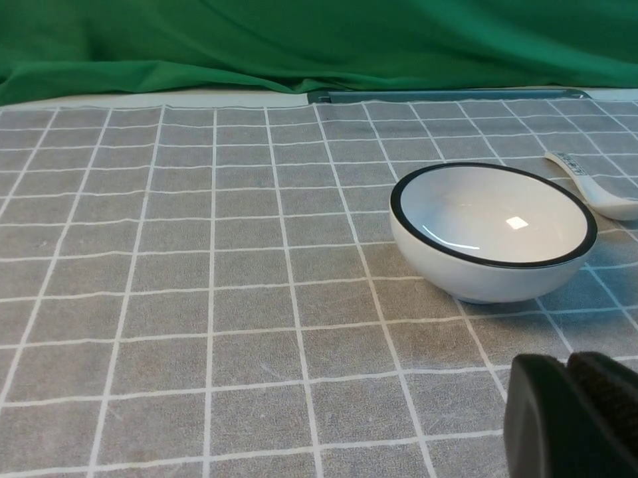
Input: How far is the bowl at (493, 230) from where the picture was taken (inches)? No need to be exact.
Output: 14 in.
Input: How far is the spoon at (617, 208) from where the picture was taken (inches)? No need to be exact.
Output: 17 in.
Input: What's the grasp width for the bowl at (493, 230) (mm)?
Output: I'd estimate 108 mm.
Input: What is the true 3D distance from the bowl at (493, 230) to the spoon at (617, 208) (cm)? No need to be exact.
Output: Around 12 cm.
